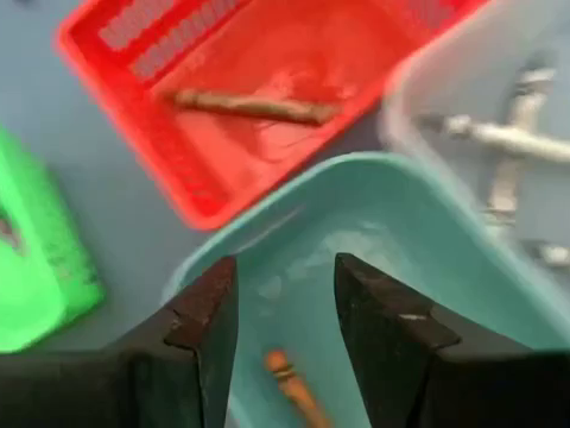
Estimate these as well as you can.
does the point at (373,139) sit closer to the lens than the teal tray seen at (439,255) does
no
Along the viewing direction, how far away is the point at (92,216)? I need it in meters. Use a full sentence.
The depth of the point at (92,216) is 0.199 m.
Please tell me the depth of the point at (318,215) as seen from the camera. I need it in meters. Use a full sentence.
The estimated depth of the point at (318,215) from the camera is 0.172 m.
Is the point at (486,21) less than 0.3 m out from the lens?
yes
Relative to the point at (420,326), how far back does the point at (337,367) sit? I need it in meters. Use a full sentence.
The point at (337,367) is more remote from the camera than the point at (420,326) by 0.105 m.
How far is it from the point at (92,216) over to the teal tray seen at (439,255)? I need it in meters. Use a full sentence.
The teal tray seen at (439,255) lies at a distance from the point at (92,216) of about 0.170 m.
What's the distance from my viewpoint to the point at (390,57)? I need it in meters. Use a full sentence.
By my estimate, the point at (390,57) is 0.194 m from the camera.
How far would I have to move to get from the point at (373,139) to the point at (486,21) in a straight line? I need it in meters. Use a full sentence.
A string stretched from the point at (373,139) to the point at (486,21) would measure 0.065 m.
